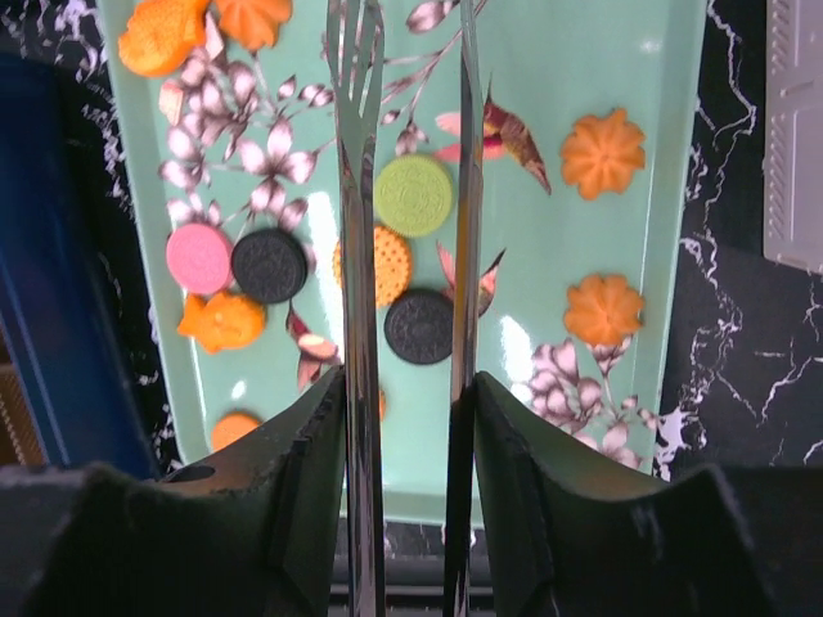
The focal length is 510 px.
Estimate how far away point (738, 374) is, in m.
0.292
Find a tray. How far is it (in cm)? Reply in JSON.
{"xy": [561, 61], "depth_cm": 25.2}
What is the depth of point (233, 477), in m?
0.071
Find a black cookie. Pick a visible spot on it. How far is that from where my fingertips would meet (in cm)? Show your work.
Where the fingertips would meet: at (410, 379), depth ≈ 14.9 cm
Black cookie: at (421, 315), depth ≈ 29.1 cm
Forward = object depth − fingertip depth = 29.1 − 14.9 = 14.2 cm
Right of the fingertips ≈ 0.4 cm
Down from the fingertips ≈ -1.8 cm
Straight-line distance = √(forward² + right² + down²) = √(14.2² + 0.4² + (-1.8)²) = 14.3 cm
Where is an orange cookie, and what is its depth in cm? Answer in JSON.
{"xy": [235, 424], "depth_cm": 34.1}
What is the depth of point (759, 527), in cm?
3.1
